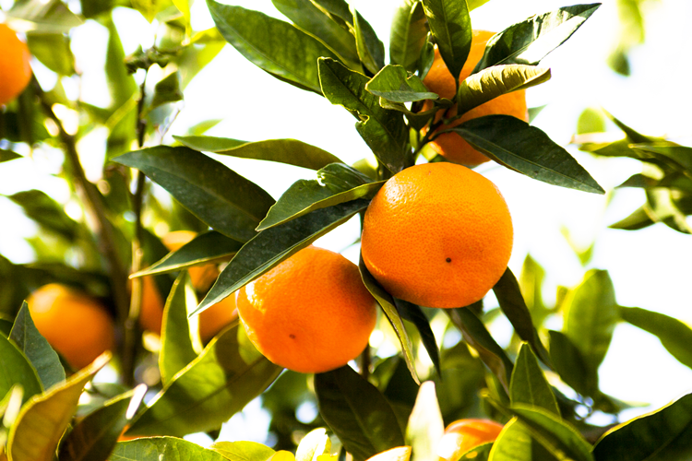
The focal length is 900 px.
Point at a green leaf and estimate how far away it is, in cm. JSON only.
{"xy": [277, 247], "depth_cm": 37.7}
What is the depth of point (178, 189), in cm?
42.4
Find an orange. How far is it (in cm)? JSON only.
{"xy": [436, 236], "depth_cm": 37.6}
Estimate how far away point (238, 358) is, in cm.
44.9
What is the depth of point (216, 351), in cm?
44.1
